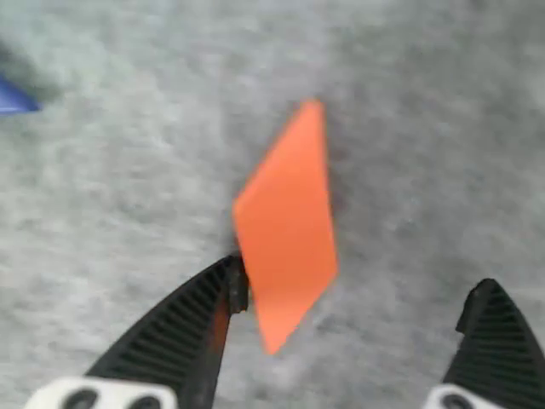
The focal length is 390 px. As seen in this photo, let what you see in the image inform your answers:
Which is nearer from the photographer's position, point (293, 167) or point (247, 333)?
point (293, 167)

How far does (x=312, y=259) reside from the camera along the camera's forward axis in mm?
114

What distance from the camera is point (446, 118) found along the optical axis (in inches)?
3.92

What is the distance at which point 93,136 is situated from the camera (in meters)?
0.10

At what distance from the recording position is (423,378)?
13.1cm

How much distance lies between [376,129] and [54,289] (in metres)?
0.11

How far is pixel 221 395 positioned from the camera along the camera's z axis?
13.7 cm

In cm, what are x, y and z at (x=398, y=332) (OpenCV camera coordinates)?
(4.2, 4.3, 12.5)

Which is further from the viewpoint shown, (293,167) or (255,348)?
(255,348)

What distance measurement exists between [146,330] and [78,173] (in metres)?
0.05

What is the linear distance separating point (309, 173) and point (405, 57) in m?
0.04

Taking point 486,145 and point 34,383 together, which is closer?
point 486,145

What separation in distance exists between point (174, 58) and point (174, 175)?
0.03 m

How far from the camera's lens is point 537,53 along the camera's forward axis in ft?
0.31

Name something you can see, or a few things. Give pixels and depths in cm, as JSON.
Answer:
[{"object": "orange parallelogram", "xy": [288, 228], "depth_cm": 11.0}, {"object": "purple triangle", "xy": [13, 98], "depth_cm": 9.6}]

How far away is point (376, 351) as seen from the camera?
0.13 metres

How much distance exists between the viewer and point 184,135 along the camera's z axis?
103 millimetres

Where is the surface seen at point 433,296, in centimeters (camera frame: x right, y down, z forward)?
(5.1, 3.0, 11.9)
